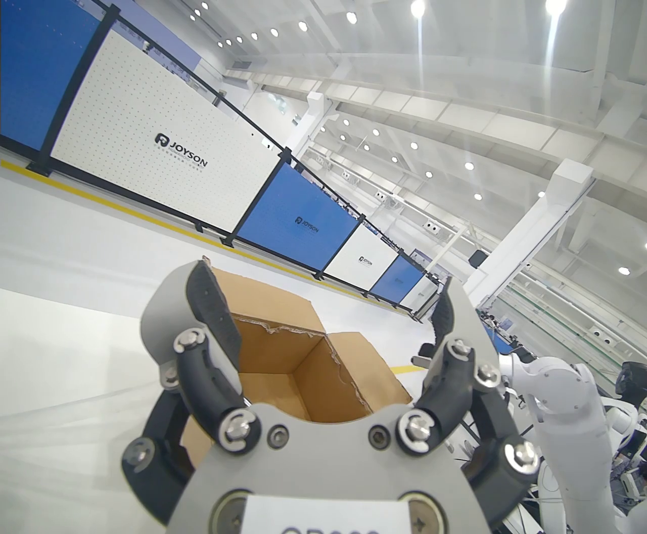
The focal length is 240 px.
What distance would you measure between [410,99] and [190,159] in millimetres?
9843

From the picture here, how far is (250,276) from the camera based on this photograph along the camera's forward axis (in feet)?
7.712

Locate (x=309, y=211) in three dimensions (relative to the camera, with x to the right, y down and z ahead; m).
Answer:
(-0.241, -0.673, 2.916)

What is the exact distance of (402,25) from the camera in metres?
7.151

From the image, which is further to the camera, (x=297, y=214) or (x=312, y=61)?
(x=312, y=61)

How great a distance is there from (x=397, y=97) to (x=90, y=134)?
1059.8 centimetres

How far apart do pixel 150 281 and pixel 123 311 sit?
0.318 m

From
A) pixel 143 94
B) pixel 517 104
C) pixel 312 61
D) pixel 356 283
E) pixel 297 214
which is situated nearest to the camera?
pixel 143 94

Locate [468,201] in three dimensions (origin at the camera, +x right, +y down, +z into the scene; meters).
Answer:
(5.279, -2.534, 9.117)

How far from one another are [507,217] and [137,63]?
10.160m

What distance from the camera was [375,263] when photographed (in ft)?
13.946

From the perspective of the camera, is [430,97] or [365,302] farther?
[430,97]

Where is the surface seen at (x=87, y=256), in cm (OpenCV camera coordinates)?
(-131.3, -5.8, 123.2)

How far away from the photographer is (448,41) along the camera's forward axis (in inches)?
270.26

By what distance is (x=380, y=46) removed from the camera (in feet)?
27.497

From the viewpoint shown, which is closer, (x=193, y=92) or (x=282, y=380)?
(x=282, y=380)

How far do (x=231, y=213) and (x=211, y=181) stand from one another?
0.357 metres

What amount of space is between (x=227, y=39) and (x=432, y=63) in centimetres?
861.3

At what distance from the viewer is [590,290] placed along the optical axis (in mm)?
7555

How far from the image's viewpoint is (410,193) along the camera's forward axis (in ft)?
33.567

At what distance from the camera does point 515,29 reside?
537.7 cm

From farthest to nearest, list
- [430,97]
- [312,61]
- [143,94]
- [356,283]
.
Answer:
[312,61] → [430,97] → [356,283] → [143,94]

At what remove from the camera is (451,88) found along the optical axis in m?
7.825
